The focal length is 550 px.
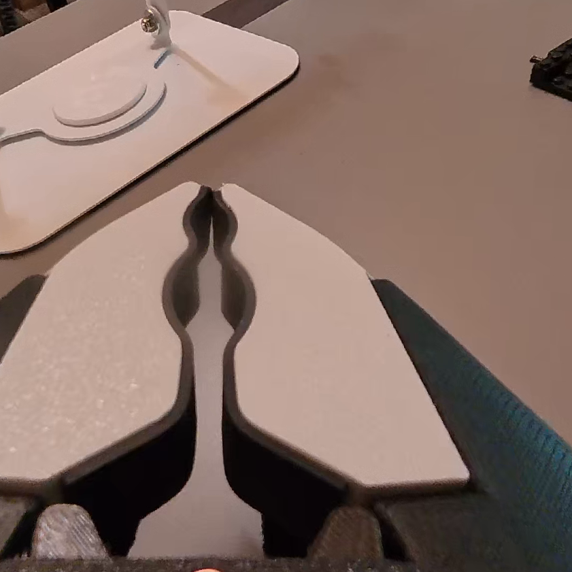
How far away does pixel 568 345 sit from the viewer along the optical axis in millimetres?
201

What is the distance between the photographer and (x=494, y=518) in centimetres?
6.7

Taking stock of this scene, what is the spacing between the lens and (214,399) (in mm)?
202

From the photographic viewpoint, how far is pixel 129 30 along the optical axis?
40.0 centimetres

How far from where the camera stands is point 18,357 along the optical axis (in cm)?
7.6

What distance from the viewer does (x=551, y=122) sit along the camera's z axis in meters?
0.273
